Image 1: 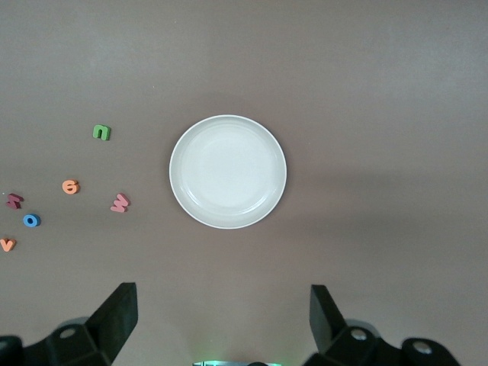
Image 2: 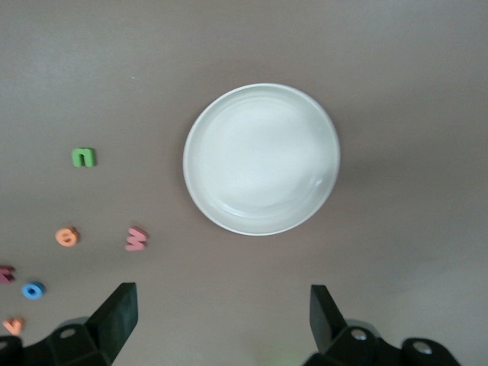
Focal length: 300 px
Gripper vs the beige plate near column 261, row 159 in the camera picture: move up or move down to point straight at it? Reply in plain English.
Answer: Up, toward the beige plate near column 261, row 159.
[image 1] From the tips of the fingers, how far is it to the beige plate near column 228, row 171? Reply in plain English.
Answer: 0.366 m from the fingertips.
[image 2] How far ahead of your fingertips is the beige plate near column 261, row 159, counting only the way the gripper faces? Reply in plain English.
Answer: 0.239 m ahead.
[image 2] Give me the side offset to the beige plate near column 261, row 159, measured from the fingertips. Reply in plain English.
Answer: Best guess: 0.033 m right.
